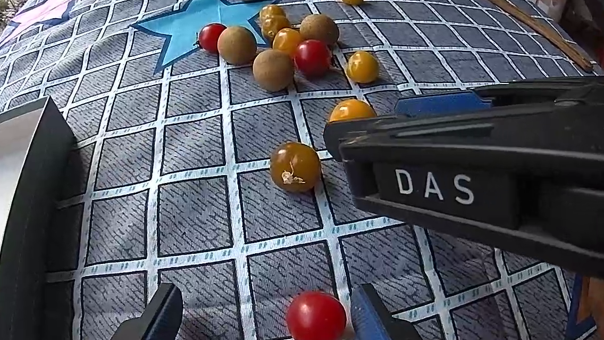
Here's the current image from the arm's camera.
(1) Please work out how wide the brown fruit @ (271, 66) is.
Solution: About 2.3 centimetres.
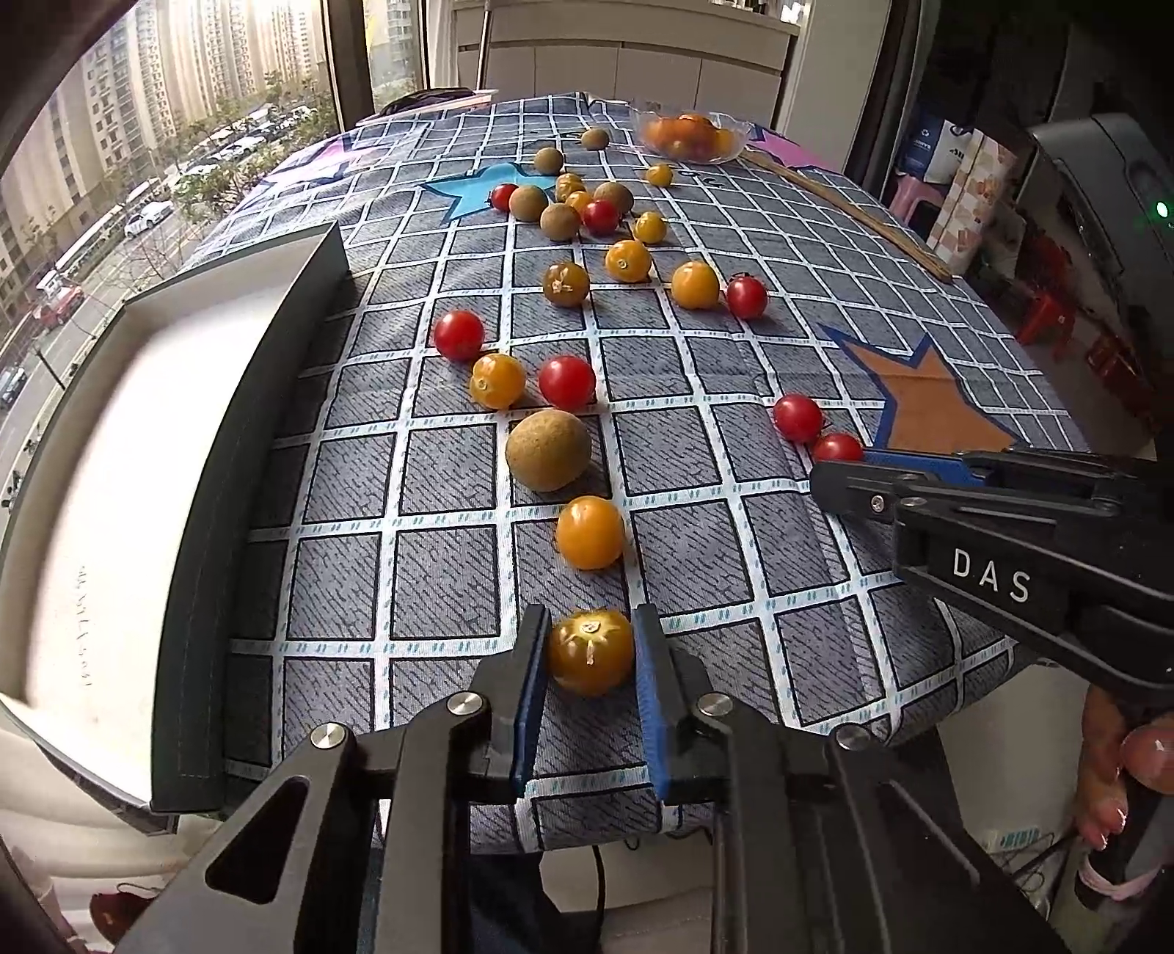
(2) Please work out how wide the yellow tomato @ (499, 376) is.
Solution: About 2.0 centimetres.
